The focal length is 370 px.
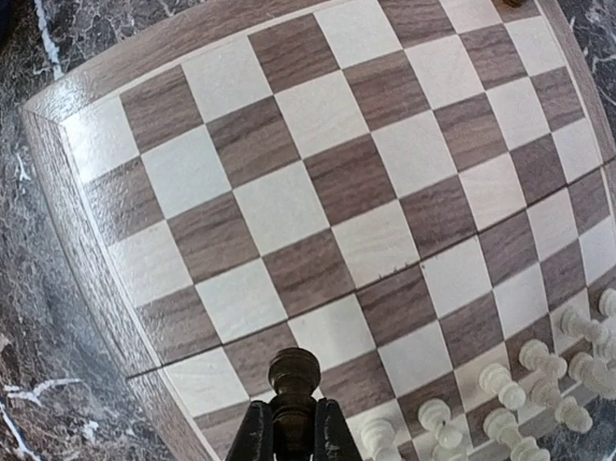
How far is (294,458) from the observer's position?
0.220 feet

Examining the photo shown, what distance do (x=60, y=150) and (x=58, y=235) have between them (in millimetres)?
39

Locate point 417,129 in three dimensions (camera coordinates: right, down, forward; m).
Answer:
(0.047, -0.043, 0.149)

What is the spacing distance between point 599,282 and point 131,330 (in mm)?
246

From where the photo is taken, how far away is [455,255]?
0.508 feet

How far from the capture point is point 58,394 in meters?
0.172

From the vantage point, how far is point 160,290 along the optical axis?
0.147 metres

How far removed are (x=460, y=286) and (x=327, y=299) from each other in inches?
2.41

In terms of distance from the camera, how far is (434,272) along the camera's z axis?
15.5cm

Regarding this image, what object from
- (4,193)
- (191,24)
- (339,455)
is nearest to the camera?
(339,455)

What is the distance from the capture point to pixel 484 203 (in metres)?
0.154

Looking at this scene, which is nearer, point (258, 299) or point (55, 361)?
point (258, 299)

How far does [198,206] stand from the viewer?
14.5 centimetres

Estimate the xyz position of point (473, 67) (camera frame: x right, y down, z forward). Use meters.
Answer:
(0.078, -0.075, 0.149)

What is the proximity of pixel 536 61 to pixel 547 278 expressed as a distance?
0.363ft

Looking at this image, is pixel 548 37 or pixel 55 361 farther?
pixel 55 361

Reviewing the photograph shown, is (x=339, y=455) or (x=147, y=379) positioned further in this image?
(x=147, y=379)

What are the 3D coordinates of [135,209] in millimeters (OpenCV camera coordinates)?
(-72, -9, 143)

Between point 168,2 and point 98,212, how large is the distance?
0.378 ft

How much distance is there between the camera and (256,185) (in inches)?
5.76

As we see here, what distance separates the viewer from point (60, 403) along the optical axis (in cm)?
17.3

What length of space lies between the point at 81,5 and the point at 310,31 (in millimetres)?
136

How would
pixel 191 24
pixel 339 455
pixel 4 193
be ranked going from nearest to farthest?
pixel 339 455 < pixel 191 24 < pixel 4 193
